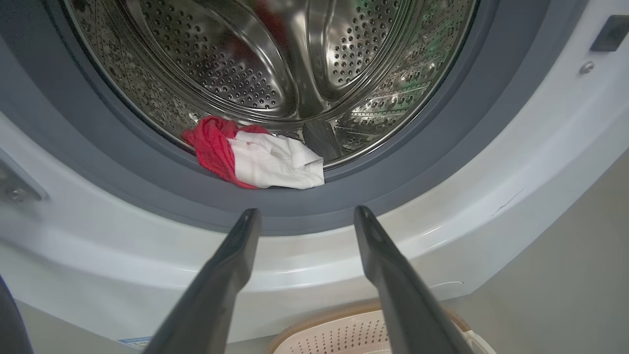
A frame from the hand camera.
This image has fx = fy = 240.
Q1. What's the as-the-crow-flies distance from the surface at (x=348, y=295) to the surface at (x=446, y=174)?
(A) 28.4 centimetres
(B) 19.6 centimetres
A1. (B) 19.6 centimetres

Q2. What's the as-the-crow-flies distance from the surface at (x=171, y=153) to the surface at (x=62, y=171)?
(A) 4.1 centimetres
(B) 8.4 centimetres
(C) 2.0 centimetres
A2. (B) 8.4 centimetres

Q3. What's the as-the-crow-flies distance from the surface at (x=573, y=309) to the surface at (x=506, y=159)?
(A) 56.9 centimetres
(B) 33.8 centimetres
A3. (A) 56.9 centimetres

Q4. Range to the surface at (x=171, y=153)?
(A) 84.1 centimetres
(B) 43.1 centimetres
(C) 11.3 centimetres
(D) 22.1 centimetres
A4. (D) 22.1 centimetres

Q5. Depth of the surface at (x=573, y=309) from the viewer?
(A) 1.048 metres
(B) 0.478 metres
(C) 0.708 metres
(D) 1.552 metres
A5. (B) 0.478 metres

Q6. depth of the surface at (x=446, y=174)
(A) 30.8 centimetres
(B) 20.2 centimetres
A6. (B) 20.2 centimetres

